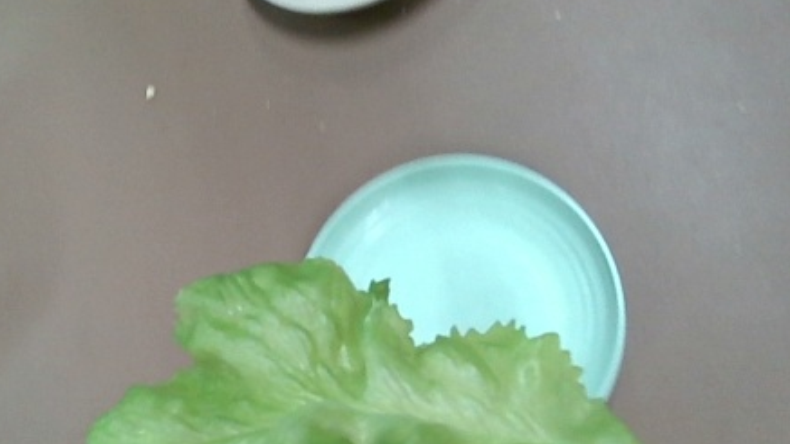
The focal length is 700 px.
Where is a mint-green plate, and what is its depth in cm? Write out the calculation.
Pixel: (481, 246)
Edges: (335, 211), (623, 301)
Apparent span = sqrt((623 - 335)^2 + (301 - 211)^2) = 302 px
True span: about 18.1 cm
Distance = focal length * true span / apparent span = 700 * 18.1 / 302 = 42.0 cm
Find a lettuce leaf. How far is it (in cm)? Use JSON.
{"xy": [308, 383], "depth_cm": 17.8}
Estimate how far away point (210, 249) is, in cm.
52.1
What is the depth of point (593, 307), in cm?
40.0
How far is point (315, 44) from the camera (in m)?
0.508
